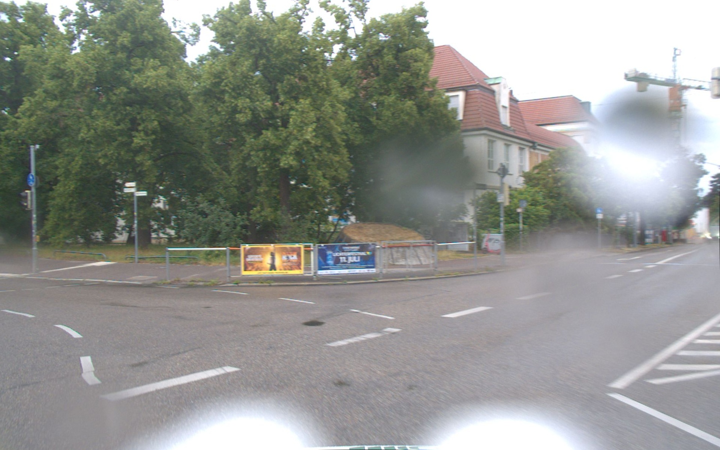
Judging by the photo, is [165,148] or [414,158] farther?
[414,158]

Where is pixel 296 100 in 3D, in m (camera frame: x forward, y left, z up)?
(25.43, 2.94, 4.84)

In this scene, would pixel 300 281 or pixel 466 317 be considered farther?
pixel 300 281

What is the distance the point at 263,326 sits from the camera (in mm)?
9496

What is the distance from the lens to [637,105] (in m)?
59.4

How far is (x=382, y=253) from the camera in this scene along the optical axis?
76.4 feet

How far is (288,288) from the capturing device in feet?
52.1

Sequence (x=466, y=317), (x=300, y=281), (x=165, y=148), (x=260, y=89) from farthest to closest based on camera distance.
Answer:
1. (x=165, y=148)
2. (x=260, y=89)
3. (x=300, y=281)
4. (x=466, y=317)

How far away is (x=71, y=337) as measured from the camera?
8.60 m

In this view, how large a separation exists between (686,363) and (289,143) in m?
18.6

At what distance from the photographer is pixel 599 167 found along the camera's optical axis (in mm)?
49981

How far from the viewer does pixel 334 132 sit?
85.5ft

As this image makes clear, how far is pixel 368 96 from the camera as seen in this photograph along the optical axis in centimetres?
3112

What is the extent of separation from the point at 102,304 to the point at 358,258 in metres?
8.04

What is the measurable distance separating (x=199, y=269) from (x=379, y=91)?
14239mm

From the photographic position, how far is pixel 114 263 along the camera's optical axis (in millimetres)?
22959

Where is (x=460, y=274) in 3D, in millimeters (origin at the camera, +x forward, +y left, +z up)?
(19608, -3067, -1643)

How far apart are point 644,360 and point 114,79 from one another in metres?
25.2

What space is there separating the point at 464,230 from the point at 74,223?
20127 millimetres

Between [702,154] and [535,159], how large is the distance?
15.5m

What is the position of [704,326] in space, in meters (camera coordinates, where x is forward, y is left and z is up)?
(8.69, -4.85, -1.44)

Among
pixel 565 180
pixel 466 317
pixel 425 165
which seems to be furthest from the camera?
pixel 565 180

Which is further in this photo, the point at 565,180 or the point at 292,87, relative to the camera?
the point at 565,180
